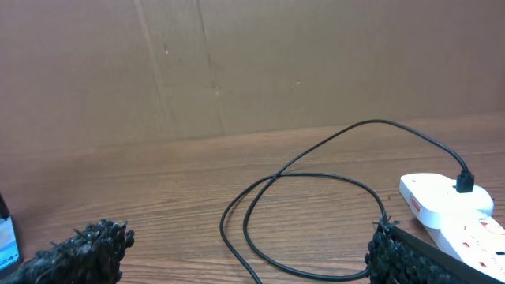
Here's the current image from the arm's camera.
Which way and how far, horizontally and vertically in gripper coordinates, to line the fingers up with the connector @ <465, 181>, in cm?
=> 22 to the right, 8 down
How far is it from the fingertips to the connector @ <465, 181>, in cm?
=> 28
